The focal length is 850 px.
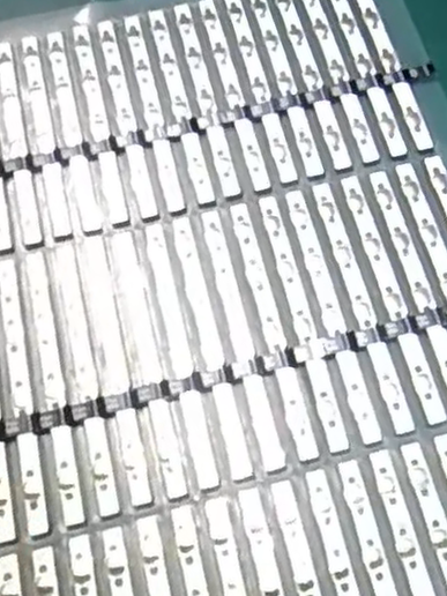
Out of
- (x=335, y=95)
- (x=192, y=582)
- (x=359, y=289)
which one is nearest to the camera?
(x=192, y=582)

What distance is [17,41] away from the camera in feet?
0.71

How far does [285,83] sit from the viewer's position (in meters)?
0.20

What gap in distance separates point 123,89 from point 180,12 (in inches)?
1.10

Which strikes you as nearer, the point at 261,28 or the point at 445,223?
the point at 445,223

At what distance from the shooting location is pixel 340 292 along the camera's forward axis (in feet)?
0.59

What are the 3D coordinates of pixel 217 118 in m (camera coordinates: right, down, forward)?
(-0.001, -0.043, 0.203)

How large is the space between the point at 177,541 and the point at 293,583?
23 mm

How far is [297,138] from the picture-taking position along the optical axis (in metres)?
0.20

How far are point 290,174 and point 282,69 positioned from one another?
3.0 cm

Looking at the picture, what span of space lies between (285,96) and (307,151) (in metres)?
0.02

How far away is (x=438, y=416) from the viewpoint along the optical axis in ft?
0.55

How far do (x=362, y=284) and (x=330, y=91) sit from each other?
53 millimetres

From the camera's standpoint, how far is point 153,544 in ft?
0.53

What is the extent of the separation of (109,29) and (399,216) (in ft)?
0.29

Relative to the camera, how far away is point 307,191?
0.19 metres

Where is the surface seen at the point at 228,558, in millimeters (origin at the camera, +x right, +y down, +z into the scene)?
(1, 48, 159)

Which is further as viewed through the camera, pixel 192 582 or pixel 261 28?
pixel 261 28

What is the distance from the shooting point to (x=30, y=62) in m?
0.22

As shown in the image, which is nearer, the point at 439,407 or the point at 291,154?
the point at 439,407

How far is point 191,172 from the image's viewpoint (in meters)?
0.20

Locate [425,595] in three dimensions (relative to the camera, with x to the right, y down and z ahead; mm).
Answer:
(37, 54, 152)

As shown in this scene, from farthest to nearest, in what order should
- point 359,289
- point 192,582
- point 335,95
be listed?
point 335,95, point 359,289, point 192,582
